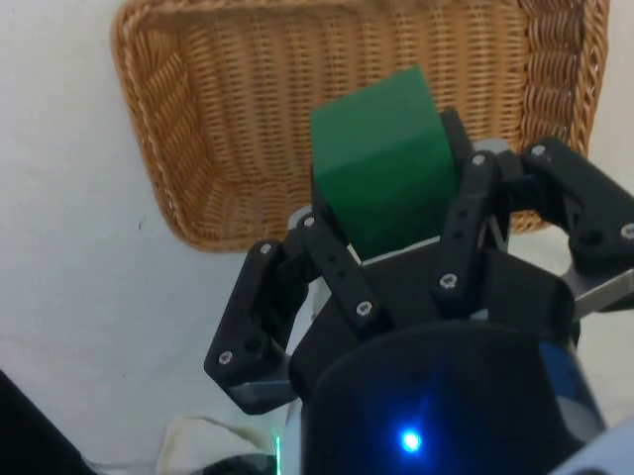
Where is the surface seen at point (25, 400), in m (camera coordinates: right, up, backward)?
(-0.328, -0.170, -0.680)

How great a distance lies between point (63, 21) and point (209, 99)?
4.26 inches

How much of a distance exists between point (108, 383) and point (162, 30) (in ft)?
1.366

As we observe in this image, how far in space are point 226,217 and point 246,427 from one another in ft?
1.025

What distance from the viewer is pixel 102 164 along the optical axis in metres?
0.485

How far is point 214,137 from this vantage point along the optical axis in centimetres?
45.6

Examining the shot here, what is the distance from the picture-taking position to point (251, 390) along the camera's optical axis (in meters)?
0.160

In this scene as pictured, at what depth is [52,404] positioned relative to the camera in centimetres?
68.2

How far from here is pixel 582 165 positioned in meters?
0.167

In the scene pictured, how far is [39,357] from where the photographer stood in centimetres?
63.3

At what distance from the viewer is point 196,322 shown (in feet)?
1.955

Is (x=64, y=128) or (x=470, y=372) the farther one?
(x=64, y=128)

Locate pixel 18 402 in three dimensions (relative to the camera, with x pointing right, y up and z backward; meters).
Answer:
(-0.335, -0.172, -0.677)

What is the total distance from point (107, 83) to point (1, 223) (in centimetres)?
17.4

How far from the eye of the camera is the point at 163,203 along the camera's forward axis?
1.412 feet

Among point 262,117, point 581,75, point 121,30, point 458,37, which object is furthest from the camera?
point 262,117

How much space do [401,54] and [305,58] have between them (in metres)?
0.066

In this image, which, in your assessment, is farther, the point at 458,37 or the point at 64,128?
the point at 64,128

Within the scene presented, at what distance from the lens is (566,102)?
0.402 m

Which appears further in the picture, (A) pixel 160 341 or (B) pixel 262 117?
(A) pixel 160 341

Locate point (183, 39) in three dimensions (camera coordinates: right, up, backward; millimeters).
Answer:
(-91, 141, -409)

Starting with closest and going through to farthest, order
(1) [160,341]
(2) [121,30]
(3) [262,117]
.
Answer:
1. (2) [121,30]
2. (3) [262,117]
3. (1) [160,341]

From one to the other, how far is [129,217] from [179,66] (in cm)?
15.6
